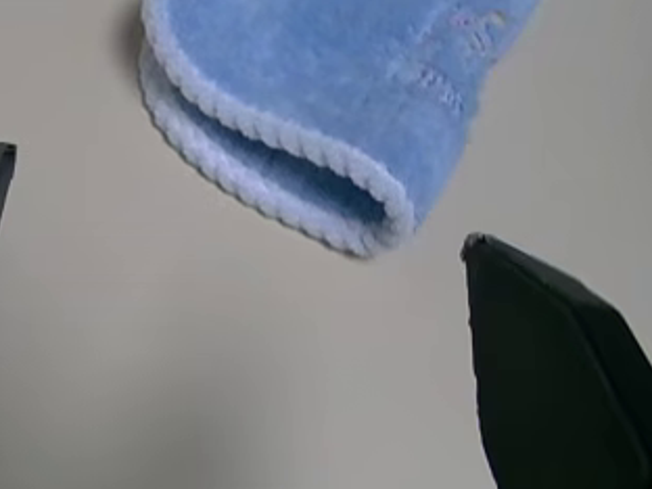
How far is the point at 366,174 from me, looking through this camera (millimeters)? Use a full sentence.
In this image, the depth of the point at 366,174 is roughly 209 millimeters.
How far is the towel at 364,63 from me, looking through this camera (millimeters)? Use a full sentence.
In this image, the depth of the towel at 364,63 is roughly 236 millimeters.
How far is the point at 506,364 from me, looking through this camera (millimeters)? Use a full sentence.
In this image, the depth of the point at 506,364 is roughly 115 millimeters.
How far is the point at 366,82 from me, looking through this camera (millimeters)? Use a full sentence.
In this image, the depth of the point at 366,82 is roughly 232 millimeters.
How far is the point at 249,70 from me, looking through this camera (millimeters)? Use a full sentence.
In this image, the depth of the point at 249,70 is roughly 220 millimeters.
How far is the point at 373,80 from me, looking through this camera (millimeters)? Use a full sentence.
In this image, the depth of the point at 373,80 is roughly 233 millimeters.
